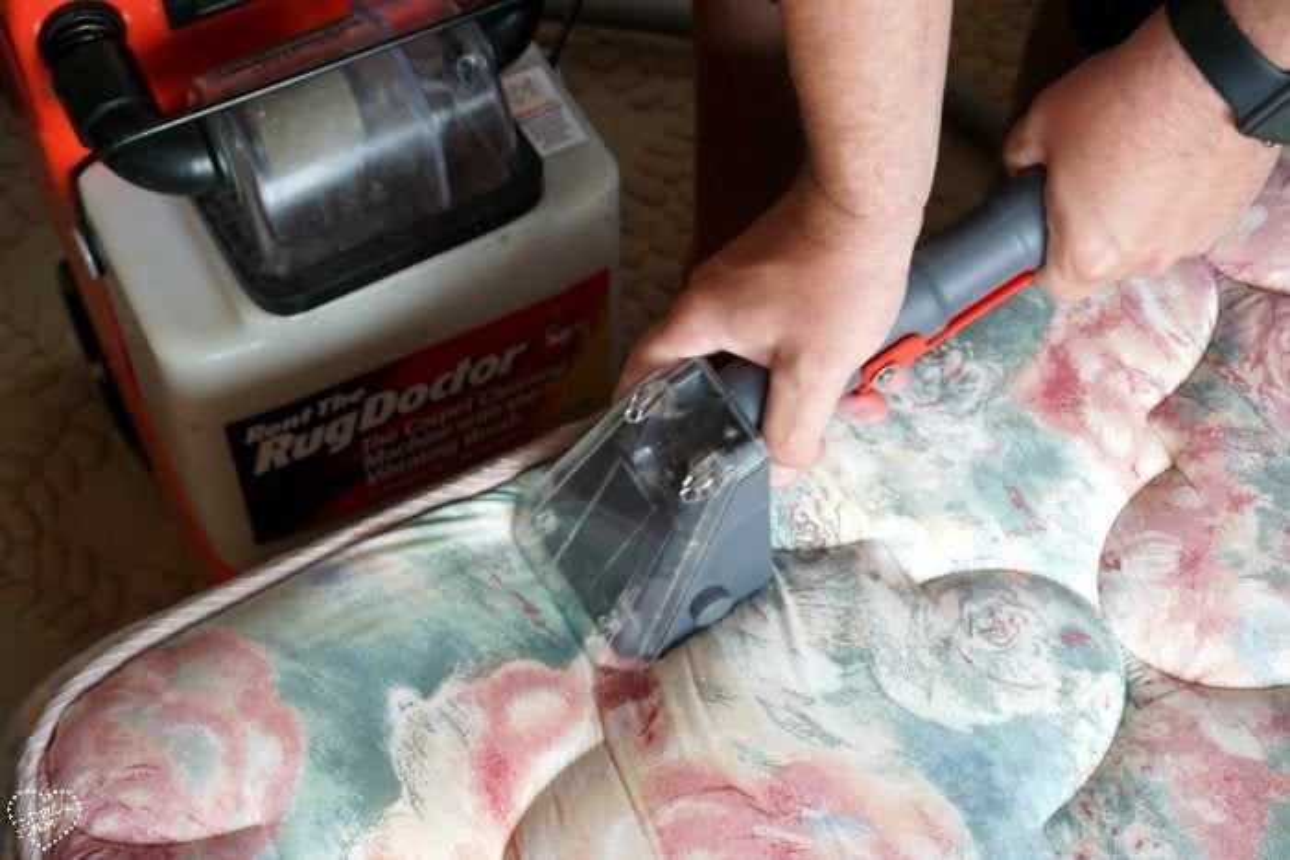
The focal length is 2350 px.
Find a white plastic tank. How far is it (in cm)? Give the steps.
Position in the image: (367, 343)
Edges: (150, 409), (614, 266)
Apparent size = sqrt((614 - 150)^2 + (409 - 266)^2) = 486 px
Real size: about 24.1 cm
Depth = focal length * real size / apparent size = 2350 * 24.1 / 486 = 116.5 cm
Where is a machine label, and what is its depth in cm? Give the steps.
Position in the image: (424, 415)
Edges: (244, 492), (609, 334)
Apparent size = sqrt((609 - 244)^2 + (492 - 334)^2) = 398 px
Real size: about 20.5 cm
Depth = focal length * real size / apparent size = 2350 * 20.5 / 398 = 121.0 cm
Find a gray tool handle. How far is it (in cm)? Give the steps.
Position in the image: (944, 278)
Edges: (741, 407), (1043, 209)
Apparent size = sqrt((1043 - 741)^2 + (407 - 209)^2) = 361 px
Real size: about 16.0 cm
Depth = focal length * real size / apparent size = 2350 * 16.0 / 361 = 104.2 cm
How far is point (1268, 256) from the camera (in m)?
1.158
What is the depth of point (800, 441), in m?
1.013
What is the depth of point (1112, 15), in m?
1.180
